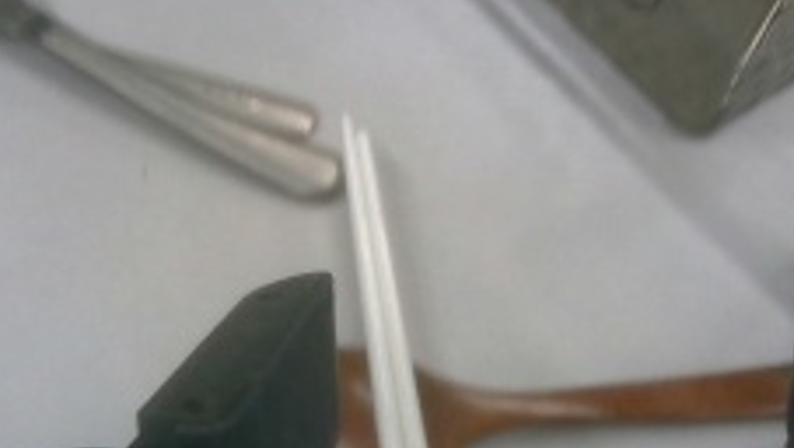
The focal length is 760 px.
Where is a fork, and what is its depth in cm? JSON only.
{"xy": [253, 124], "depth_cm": 24.5}
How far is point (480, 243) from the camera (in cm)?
23.7
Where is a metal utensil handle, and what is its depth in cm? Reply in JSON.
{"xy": [288, 162], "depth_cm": 23.8}
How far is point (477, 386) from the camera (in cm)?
21.4
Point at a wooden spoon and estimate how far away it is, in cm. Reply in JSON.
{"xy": [473, 414], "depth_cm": 19.8}
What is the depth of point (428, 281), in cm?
22.8
